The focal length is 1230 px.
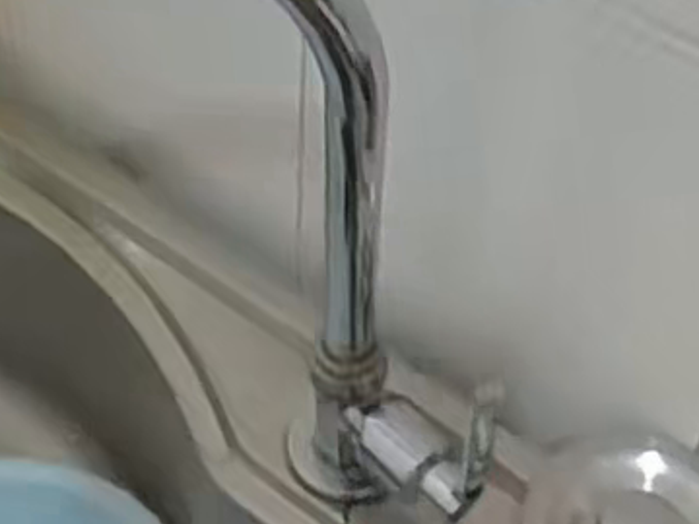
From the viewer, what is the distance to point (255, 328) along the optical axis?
519 mm

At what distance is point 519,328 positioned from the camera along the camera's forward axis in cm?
50.0

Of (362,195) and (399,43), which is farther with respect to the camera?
(399,43)

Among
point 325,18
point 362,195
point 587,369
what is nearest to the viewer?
point 325,18

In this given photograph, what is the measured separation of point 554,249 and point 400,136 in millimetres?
74

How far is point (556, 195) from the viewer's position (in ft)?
1.555

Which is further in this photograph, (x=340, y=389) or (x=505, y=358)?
(x=505, y=358)

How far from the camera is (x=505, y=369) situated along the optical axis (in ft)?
1.672

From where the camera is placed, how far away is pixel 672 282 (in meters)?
0.463

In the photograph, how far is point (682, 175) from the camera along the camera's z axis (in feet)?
1.472

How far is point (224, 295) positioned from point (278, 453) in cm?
7.8

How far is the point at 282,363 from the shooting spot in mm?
511

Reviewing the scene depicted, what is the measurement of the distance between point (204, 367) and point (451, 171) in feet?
0.426

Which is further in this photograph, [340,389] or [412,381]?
[412,381]

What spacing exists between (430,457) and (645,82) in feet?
0.503

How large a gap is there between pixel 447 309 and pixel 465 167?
0.205ft

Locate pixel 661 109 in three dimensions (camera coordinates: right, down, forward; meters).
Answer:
(0.111, -0.054, 0.442)

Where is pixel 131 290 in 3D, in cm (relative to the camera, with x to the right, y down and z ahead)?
(-9.9, 1.3, 55.4)

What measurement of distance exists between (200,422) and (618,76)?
0.213m

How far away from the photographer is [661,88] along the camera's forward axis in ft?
1.441

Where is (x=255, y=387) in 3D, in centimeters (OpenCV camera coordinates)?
(-3.9, 5.1, 50.2)

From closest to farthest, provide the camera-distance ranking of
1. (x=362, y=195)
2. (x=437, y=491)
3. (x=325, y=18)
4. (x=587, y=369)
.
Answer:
(x=325, y=18) < (x=362, y=195) < (x=437, y=491) < (x=587, y=369)

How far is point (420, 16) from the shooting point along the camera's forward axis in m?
0.462
